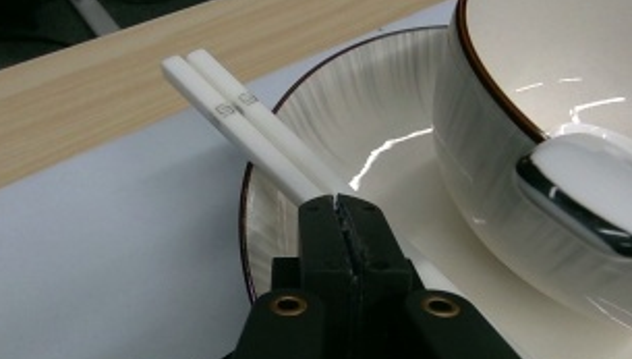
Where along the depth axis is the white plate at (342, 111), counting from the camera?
About 0.164 meters.
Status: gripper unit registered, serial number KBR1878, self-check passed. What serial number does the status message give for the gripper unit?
KBR1878
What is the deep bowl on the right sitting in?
A wider, shallower white dish
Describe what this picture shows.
A black gripper is at a pair of white chopsticks above a wide white dish with a dark rim, with a deeper matching bowl on the right.
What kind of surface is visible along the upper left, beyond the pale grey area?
Light wood
